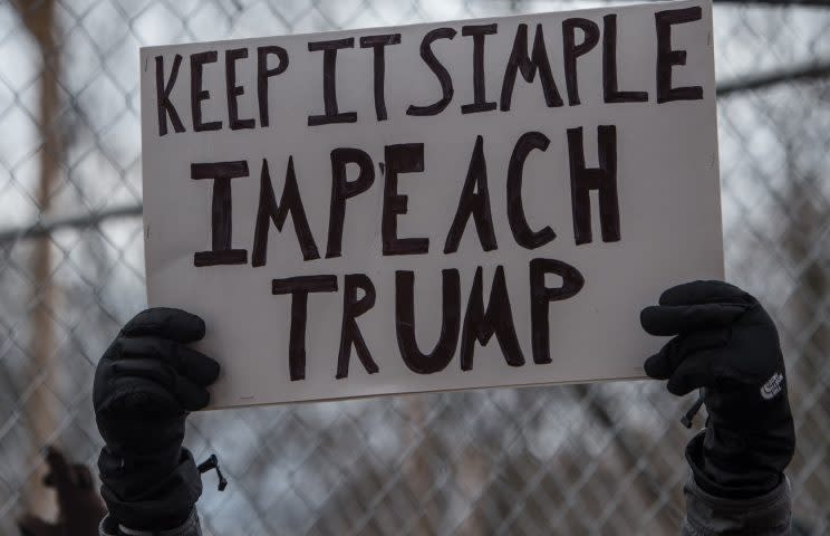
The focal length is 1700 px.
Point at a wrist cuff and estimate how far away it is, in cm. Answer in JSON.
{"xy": [156, 498], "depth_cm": 167.6}
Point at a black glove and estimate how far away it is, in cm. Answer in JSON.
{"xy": [151, 418], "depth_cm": 163.9}
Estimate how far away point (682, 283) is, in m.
1.678
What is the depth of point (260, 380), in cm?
170.4
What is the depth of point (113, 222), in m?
2.137
